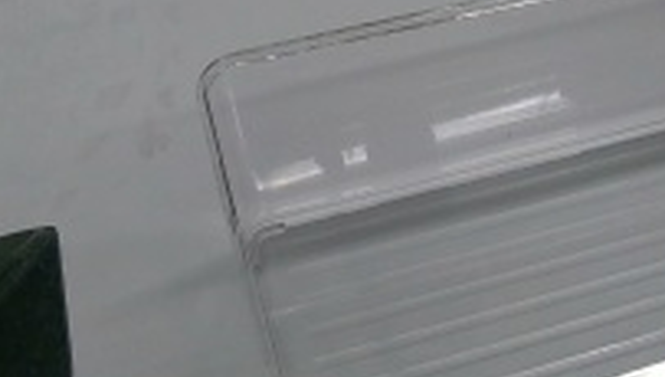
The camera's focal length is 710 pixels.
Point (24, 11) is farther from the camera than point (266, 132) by 3.9 cm.
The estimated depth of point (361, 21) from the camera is 28.8 cm.
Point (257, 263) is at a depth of 22.6 cm.
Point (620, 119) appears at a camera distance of 25.8 cm.
